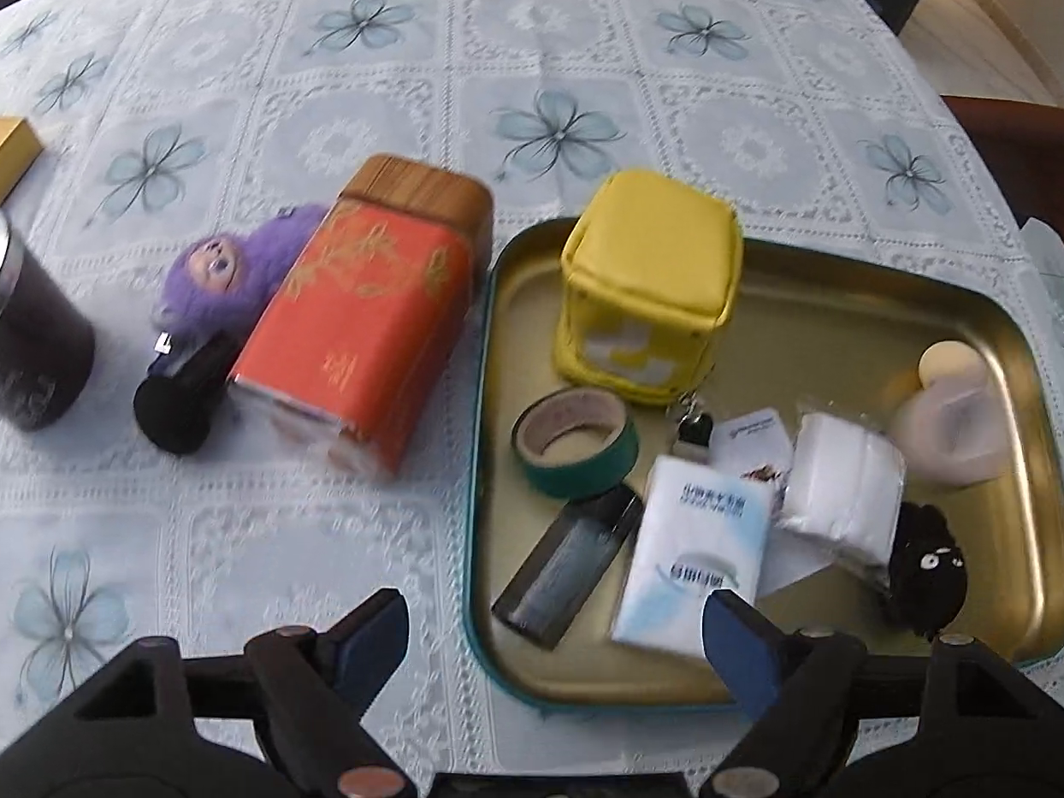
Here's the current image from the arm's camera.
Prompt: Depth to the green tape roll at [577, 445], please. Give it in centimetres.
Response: About 25.4 cm

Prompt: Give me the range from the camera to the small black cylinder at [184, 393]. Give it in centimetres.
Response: About 23.2 cm

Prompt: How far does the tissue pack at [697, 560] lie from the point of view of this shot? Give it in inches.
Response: About 9.3 in

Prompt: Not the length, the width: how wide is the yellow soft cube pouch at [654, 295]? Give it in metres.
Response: About 0.066 m

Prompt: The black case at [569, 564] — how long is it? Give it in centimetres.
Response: About 7.0 cm

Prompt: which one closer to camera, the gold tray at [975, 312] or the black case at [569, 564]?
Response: The black case

